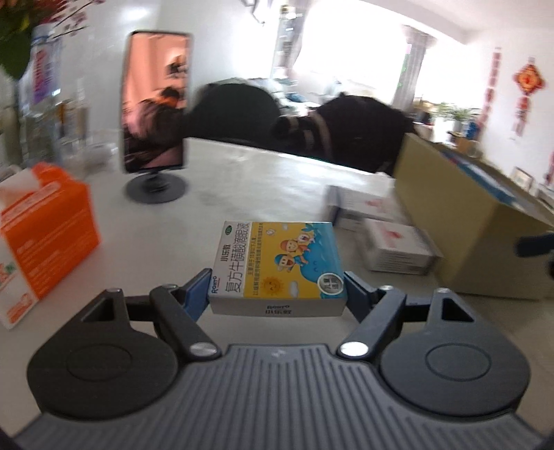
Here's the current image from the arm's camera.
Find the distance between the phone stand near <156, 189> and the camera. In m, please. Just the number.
0.302

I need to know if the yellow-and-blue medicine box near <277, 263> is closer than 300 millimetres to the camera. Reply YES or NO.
YES

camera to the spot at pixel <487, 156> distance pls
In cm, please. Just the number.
237.5

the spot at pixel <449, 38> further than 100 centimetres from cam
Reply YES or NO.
YES

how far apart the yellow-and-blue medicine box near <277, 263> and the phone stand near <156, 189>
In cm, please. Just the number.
22.8

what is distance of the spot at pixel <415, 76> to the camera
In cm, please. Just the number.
376.6

